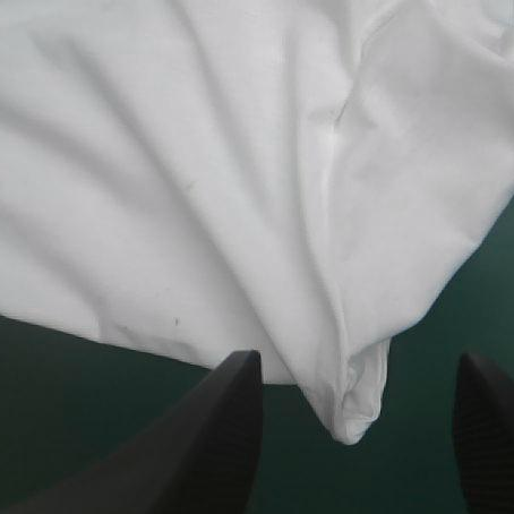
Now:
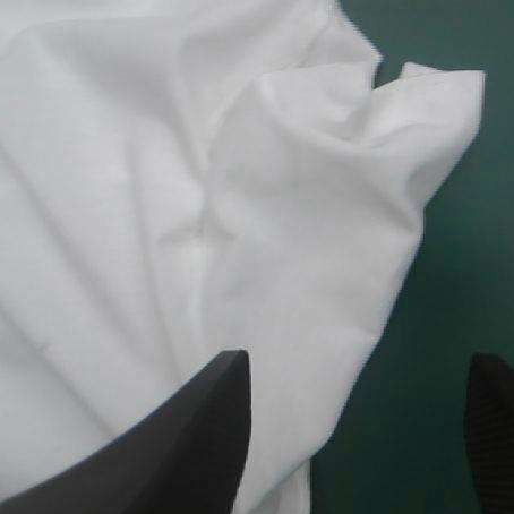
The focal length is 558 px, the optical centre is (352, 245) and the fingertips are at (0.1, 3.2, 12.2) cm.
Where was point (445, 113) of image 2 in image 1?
out of view
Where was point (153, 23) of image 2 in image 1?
out of view
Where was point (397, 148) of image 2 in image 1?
out of view
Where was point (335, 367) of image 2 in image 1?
[437, 261]
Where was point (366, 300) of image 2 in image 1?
[474, 208]
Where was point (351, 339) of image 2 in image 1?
[454, 240]
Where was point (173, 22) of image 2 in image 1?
out of view
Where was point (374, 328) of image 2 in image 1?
[475, 236]
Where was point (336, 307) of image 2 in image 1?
[447, 209]
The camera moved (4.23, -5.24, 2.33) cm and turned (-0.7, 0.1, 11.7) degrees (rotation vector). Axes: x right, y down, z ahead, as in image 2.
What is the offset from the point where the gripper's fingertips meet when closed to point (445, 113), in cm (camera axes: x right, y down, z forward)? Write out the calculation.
Match in image 1: out of view, so can't triangulate
Depth by eye ≈ 21.5 cm
Right of the camera = (x − centre x) × depth / focal length = (445 − 352) × 21.5 / 558 = 3.6 cm
Down from the camera = (y − centre y) × depth / focal length = (113 − 245) × 21.5 / 558 = -5.1 cm
Offset = (right, down, depth) − fingertips = (3.6, -5.1, 21.5) − (0.1, 3.2, 12.2) = (3.5, -8.3, 9.3) cm
Is that point where the fingertips would close? no
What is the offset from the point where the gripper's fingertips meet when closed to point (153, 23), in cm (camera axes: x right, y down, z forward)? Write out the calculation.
Match in image 1: out of view, so can't triangulate
Depth by eye ≈ 21.5 cm
Right of the camera = (x − centre x) × depth / focal length = (153 − 352) × 21.5 / 558 = -7.7 cm
Down from the camera = (y − centre y) × depth / focal length = (23 − 245) × 21.5 / 558 = -8.6 cm
Offset = (right, down, depth) − fingertips = (-7.7, -8.6, 21.5) − (0.1, 3.2, 12.2) = (-7.8, -11.8, 9.3) cm
Is that point where the fingertips would close? no
